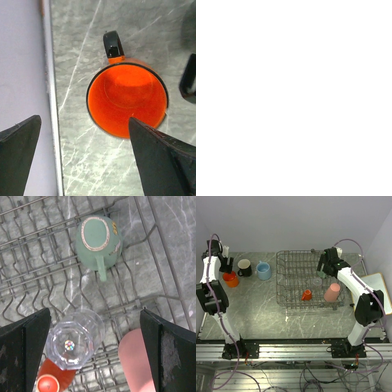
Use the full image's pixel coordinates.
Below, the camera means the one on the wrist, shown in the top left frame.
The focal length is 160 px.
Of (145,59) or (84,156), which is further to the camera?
(84,156)

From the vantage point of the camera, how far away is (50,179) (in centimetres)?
36.7

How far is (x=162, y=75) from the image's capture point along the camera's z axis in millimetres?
241

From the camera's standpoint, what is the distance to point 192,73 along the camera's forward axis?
7.33 inches

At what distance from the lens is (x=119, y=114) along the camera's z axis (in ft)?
0.790

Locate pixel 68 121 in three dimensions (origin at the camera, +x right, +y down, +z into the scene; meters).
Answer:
(-0.057, 0.045, 0.301)

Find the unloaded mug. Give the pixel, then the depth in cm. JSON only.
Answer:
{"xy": [126, 100], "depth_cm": 25.5}

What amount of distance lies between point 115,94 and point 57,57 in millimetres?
115

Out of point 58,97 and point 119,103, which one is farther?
point 58,97

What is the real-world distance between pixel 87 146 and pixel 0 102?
0.177 metres

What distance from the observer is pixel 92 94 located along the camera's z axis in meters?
0.193

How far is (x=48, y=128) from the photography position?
0.329 m

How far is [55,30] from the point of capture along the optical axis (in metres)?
0.250

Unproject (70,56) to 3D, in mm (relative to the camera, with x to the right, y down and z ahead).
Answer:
(-44, -68, 259)

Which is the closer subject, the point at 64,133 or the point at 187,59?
the point at 187,59

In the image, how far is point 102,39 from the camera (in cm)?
24.1

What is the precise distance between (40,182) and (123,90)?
0.851 ft

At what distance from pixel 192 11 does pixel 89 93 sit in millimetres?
167
